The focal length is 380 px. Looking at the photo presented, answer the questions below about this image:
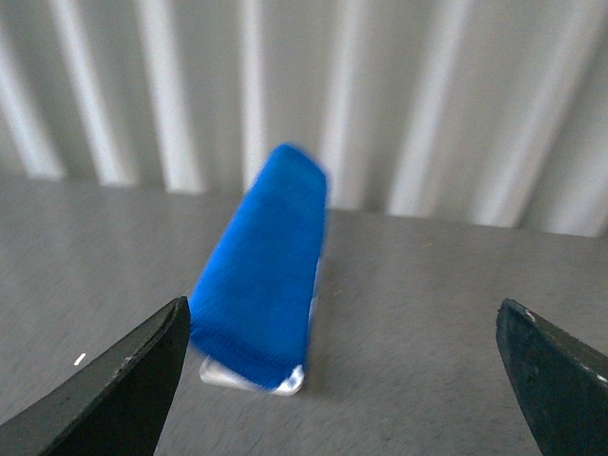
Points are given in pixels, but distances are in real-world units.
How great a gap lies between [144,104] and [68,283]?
0.35 meters

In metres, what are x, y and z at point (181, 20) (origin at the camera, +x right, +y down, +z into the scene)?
(-0.190, -0.332, 0.586)

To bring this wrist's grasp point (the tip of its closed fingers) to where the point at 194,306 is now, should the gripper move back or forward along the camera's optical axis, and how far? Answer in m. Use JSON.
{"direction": "forward", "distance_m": 0.173}

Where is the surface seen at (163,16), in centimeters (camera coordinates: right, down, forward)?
(-21.4, -33.2, 57.4)

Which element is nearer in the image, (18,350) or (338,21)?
(18,350)

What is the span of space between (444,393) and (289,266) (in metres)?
0.21

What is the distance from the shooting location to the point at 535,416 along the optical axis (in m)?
0.09

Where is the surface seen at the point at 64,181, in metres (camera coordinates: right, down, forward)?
(-0.488, -0.105, 0.765)

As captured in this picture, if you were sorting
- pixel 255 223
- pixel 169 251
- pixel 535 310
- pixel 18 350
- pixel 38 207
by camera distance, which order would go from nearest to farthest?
pixel 255 223
pixel 18 350
pixel 535 310
pixel 169 251
pixel 38 207

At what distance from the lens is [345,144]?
0.65 meters

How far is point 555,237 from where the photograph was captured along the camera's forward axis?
68.2 centimetres

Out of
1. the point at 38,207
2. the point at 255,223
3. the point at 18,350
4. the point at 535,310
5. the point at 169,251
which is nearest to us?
the point at 255,223

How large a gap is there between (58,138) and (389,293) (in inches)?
27.65

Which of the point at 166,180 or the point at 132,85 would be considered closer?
the point at 132,85

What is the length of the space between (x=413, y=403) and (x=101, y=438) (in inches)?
14.82

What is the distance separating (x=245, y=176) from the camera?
0.73 m

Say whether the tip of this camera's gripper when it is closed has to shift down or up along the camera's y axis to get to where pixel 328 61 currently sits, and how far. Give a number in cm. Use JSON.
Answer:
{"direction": "up", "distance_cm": 29.1}

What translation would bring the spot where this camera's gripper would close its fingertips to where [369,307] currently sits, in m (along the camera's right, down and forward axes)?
(0.077, 0.076, 0.397)

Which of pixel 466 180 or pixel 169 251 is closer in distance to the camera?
pixel 169 251

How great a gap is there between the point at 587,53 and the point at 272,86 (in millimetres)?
477

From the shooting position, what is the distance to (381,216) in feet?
2.34

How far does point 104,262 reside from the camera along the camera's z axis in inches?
21.70

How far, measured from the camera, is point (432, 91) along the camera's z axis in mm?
582

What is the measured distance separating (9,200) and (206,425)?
0.61 meters

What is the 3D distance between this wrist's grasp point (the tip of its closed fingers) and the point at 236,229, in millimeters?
269

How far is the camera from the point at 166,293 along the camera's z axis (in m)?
0.50

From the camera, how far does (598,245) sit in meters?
0.67
